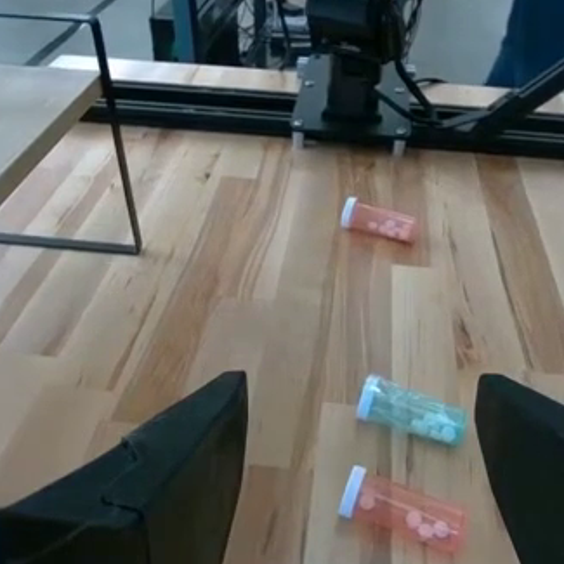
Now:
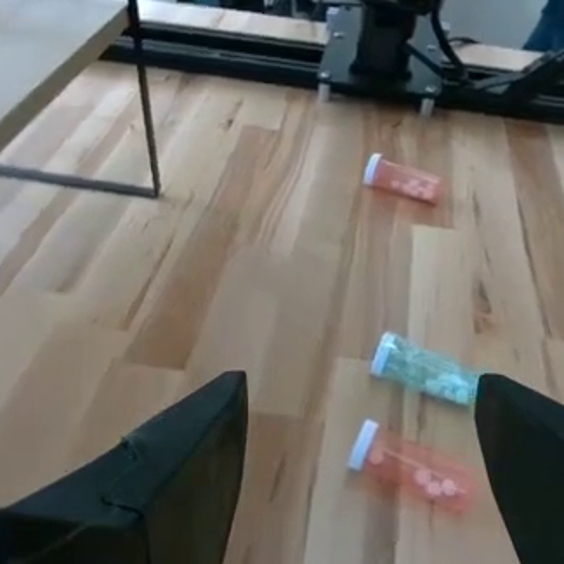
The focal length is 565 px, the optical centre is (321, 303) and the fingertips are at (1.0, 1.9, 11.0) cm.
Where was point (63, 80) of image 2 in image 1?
[40, 152]
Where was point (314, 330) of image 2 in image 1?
[299, 377]
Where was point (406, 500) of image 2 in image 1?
[398, 544]
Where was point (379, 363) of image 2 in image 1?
[364, 407]
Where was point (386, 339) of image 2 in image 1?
[370, 382]
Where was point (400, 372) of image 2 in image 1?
[385, 414]
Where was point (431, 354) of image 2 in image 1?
[415, 395]
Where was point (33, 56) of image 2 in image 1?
[10, 131]
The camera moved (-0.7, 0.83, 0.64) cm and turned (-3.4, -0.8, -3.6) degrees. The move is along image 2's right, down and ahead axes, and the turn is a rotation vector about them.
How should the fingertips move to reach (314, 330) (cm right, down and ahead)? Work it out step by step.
Same point in image 1: (299, 377)
Lens distortion: small
With the camera's turn undone = (299, 377) rotated by (3.4, 0.8, 3.6) degrees = (303, 342)
Parallax in y = 342 - 330 = 12 px
Pixels from centre = 342 - 303 = 39 px
Depth = (focal length × move down - pixels from centre × move ahead) / parallax = (565 × 0.83 - 39 × 0.64) / 12 = (468.95 - 24.96) / 12 = 443.99 / 12 = 37.0 cm
Right of the camera = (x - centre x) × depth / focal length = (314 - 321) × 37.0 / 565 = -0.5 cm
Down from the camera = (y - centre y) × depth / focal length = (330 - 303) × 37.0 / 565 = 1.8 cm
Offset = (right, down, depth) - fingertips = (-0.5, 1.8, 37.0) - (1.0, 1.9, 11.0) = (-1.5, -0.1, 26.0) cm
Is that point where the fingertips would close? no
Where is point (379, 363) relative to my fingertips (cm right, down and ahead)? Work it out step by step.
Same point in image 1: (364, 407)
Lens distortion: small
With the camera's turn undone = (364, 407) rotated by (3.4, 0.8, 3.6) degrees = (366, 375)
Parallax in x = 366 - 379 = -13 px
Pixels from centre = 366 - 321 = 45 px
Depth = (focal length × move right - pixels from centre × move ahead) / parallax = (565 × (-0.7) - 45 × 0.64) / (-13) = (-395.5 - 28.8) / (-13) = -424.3 / (-13) = 32.6 cm
Right of the camera = (x - centre x) × depth / focal length = (379 - 321) × 32.6 / 565 = 3.3 cm
Down from the camera = (y - centre y) × depth / focal length = (363 - 303) × 32.6 / 565 = 3.5 cm
Offset = (right, down, depth) - fingertips = (3.3, 3.5, 32.6) - (1.0, 1.9, 11.0) = (2.3, 1.6, 21.6) cm
Is that point where the fingertips would close? no
